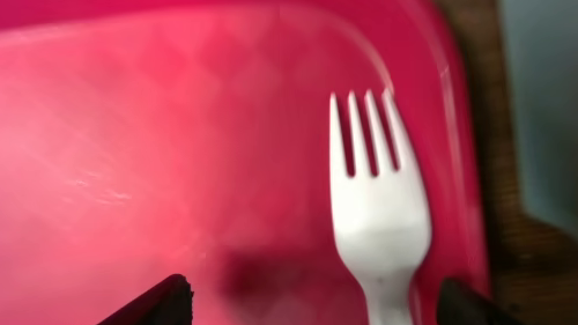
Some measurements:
Question: What depth does the camera see the white plastic fork at?
Answer: 100 mm.

Question: What is the depth value of point (312, 87)?
Answer: 108 mm.

Question: How much is the distance from point (126, 171) to point (538, 27)?
Answer: 128 mm.

